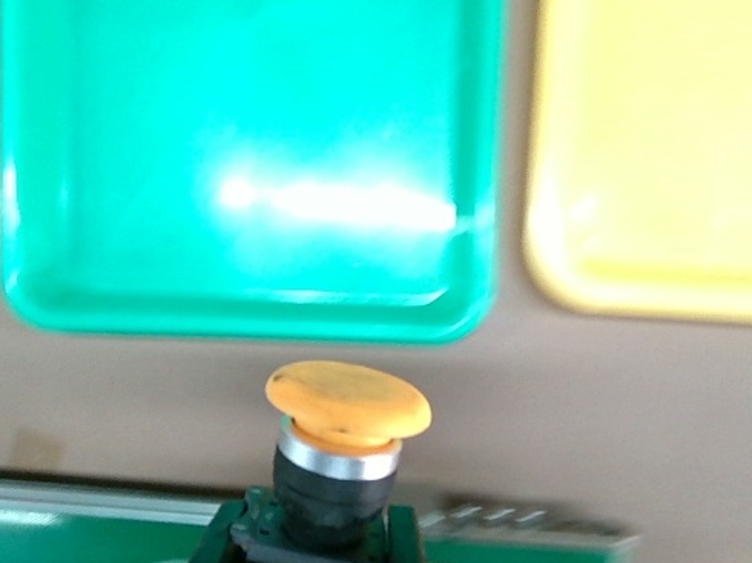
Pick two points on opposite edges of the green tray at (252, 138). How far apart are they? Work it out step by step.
True size ≈ 24.8 cm
Edges: (2, 148), (496, 148)
Size in the image = 496 - 2 = 494 px
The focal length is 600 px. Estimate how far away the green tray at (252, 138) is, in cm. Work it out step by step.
Depth = focal length · true size / size in the image = 600 · 24.8 / 494 = 30.1 cm
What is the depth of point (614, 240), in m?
0.315
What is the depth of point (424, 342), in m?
0.300
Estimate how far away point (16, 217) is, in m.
0.301
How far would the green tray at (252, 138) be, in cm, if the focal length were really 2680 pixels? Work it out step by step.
Depth = focal length · true size / size in the image = 2680 · 24.8 / 494 = 134.5 cm
